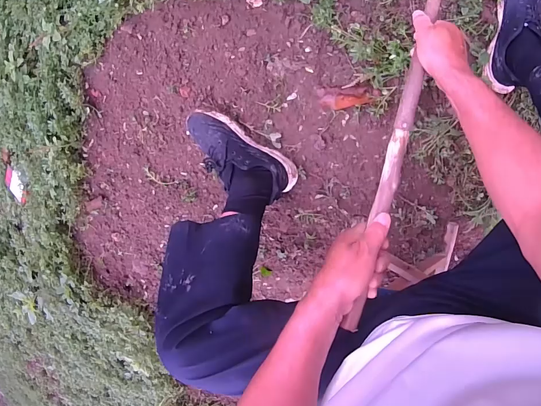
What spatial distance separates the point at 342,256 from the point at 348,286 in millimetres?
35

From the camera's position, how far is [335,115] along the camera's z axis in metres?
0.71

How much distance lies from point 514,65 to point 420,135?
0.25 metres

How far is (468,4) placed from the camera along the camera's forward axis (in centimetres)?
51.0

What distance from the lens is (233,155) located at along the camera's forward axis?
0.70m

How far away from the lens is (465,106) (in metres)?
0.35

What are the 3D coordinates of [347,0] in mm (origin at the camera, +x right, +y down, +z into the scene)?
(136, -403, 609)

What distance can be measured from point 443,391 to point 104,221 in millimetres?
1075

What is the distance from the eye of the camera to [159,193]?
2.971ft

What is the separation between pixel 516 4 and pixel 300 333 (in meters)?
0.67

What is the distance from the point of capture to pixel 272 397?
0.34 meters

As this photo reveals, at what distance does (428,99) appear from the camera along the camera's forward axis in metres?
0.64

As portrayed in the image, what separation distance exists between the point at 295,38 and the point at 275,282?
2.024 ft

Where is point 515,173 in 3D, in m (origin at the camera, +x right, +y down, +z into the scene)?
(0.238, -0.029, 0.287)

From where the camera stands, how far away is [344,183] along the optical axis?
77.0cm

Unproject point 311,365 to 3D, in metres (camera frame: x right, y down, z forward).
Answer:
(0.039, 0.180, 0.361)

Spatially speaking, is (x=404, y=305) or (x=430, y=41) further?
(x=404, y=305)

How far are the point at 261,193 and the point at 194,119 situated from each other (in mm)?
221

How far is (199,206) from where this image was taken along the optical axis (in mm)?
884
